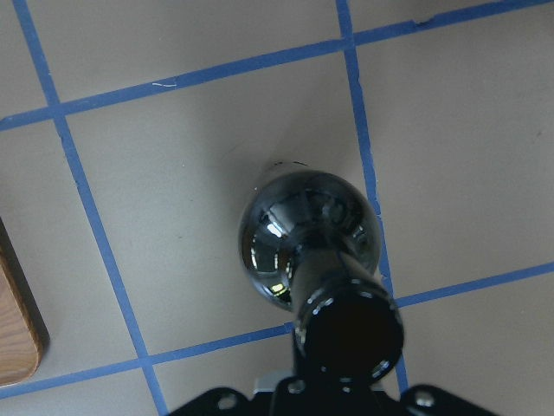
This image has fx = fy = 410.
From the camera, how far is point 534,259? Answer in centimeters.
37.7
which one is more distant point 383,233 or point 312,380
point 383,233
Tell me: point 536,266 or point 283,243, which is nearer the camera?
point 283,243
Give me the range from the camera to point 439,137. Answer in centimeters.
34.2
